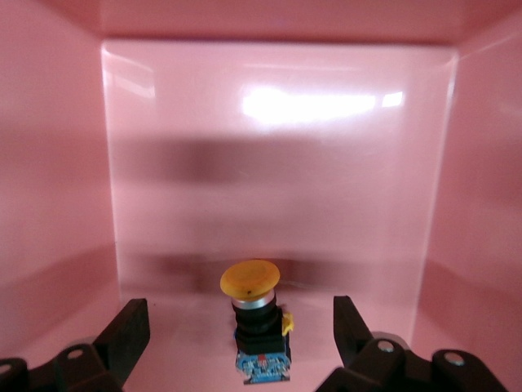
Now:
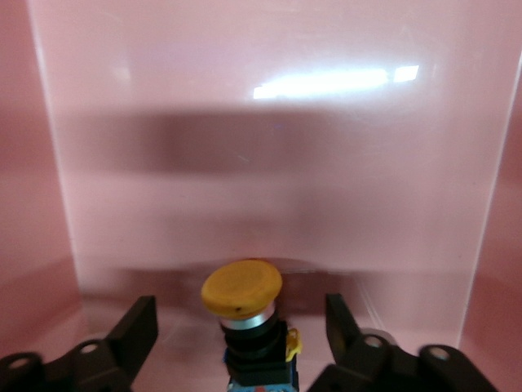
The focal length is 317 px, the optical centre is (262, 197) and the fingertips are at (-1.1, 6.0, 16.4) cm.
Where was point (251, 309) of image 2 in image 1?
[257, 293]
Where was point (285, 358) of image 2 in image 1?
[281, 333]
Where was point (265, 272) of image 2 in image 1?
[267, 267]
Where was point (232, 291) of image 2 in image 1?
[243, 280]
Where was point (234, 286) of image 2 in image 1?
[245, 276]
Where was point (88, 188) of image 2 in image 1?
[131, 193]
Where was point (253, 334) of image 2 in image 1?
[257, 313]
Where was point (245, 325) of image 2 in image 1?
[252, 306]
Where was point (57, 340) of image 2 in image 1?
[96, 311]
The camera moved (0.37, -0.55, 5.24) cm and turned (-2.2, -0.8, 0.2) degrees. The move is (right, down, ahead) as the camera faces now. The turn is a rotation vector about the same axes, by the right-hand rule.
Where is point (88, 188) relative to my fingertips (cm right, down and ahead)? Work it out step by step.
Match in image 1: (131, 193)
Lens distortion: small
Corrected for the turn = (131, 193) rotated by (2.2, 0.8, -0.2) degrees = (136, 181)
Parallax in x = 136 - 88 = 48 px
Pixels from centre = 136 - 262 = -126 px
Depth = (focal length * move right - pixels from centre * move ahead) / parallax = (317 * 0.37 - (-126) * 5.24) / 48 = (117.29 - (-660.24)) / 48 = 777.53 / 48 = 16.2 cm
Right of the camera = (x - centre x) * depth / focal length = (88 - 262) * 16.2 / 317 = -8.9 cm
Down from the camera = (y - centre y) * depth / focal length = (188 - 197) * 16.2 / 317 = -0.5 cm
Offset = (right, down, depth) - fingertips = (-8.9, -0.5, 16.2) - (-1.1, 6.0, 16.4) = (-7.8, -6.5, -0.2) cm
Between the fingers? no
